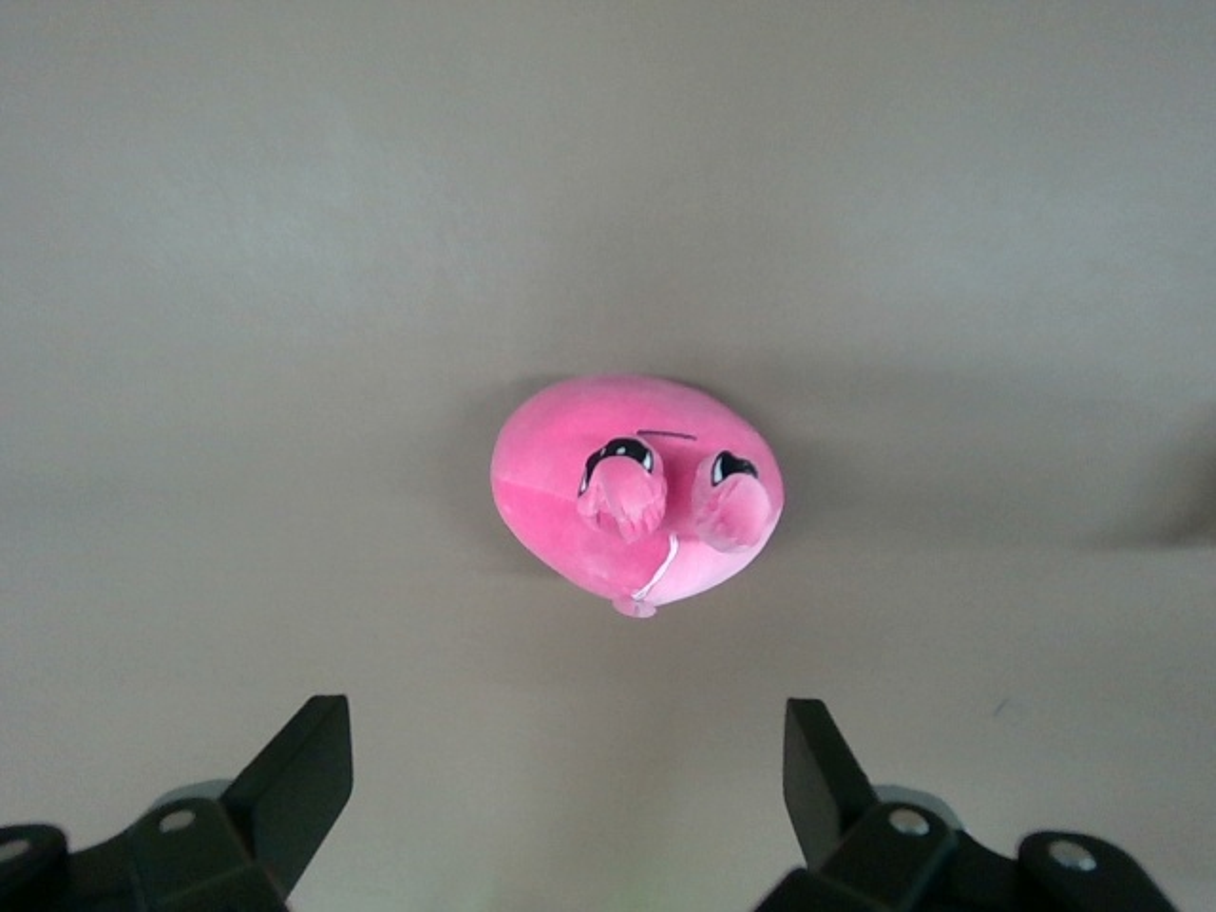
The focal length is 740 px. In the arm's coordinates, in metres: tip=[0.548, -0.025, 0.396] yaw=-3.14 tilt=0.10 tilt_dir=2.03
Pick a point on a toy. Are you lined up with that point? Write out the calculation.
Toy: pixel (627, 475)
Spot straight below the gripper: (574, 506)
Offset right in the picture: about 0.027 m
Offset up in the picture: about 0.020 m
Picture right, in the arm's axes = (cos(yaw), sin(yaw)) = (cos(-3.14), sin(-3.14)) = (-1.000, -0.002)
Picture up, in the arm's axes = (-sin(yaw), cos(yaw)) = (0.002, -1.000)
Move = offset right * picture right + offset up * picture up = 0.027 * (-1.000, -0.002) + 0.020 * (0.002, -1.000) = (-0.027, -0.020) m
Target = tip + move = (0.548, -0.025) + (-0.027, -0.020) = (0.521, -0.045) m
Length of the move = sqrt((-0.027)^2 + (-0.020)^2) = 0.034 m
Lined up (within 0.02 m)? 0.034 >= 0.02, so no
